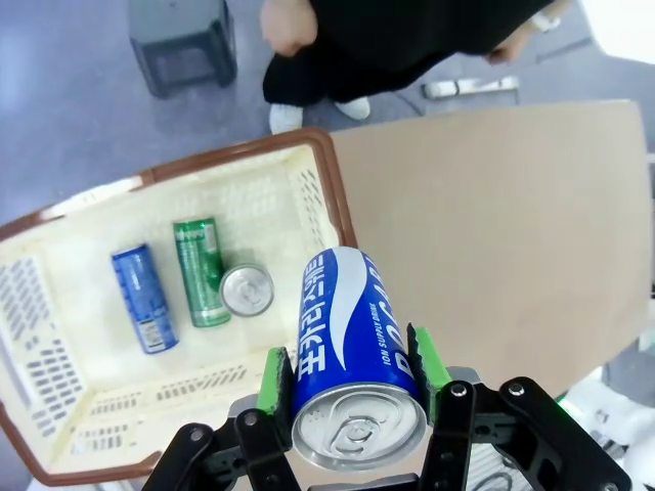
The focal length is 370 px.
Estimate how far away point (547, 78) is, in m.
1.258
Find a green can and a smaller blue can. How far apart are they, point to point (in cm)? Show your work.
Green can: pixel (200, 270), depth: about 40.9 cm
Smaller blue can: pixel (144, 297), depth: about 39.5 cm
Gap in the image plane: about 7.4 cm
Depth gap = 40.9 - 39.5 = 1.4 cm
Straight-line distance = sqrt(gap in the image plane^2 + depth gap^2) = sqrt(7.4^2 + 1.4^2) = 7.5 cm
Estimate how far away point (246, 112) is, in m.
1.103
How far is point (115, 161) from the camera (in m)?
0.996
